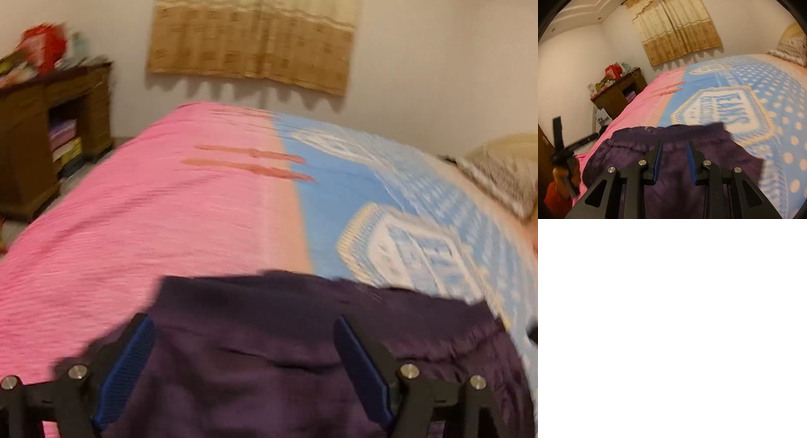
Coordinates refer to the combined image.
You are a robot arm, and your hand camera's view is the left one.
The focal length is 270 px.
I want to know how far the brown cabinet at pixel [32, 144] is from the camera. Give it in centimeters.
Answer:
93.0 cm, roughly.
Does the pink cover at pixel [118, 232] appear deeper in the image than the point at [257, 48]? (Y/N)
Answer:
N
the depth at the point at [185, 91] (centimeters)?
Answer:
Around 180.1 cm.
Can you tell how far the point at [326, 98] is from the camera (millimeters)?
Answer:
Depth: 1893 mm.
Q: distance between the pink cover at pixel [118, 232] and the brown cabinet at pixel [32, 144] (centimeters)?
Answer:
I get 128.2 cm.
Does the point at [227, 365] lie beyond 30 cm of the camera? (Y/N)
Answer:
N
